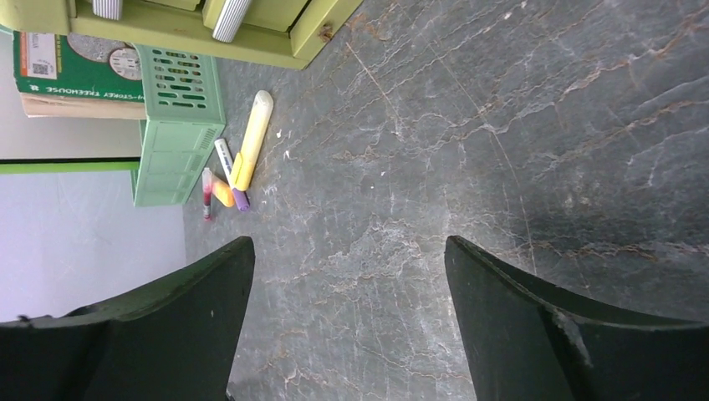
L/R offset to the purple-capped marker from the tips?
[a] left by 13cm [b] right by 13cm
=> a
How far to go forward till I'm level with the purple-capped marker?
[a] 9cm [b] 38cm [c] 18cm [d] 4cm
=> c
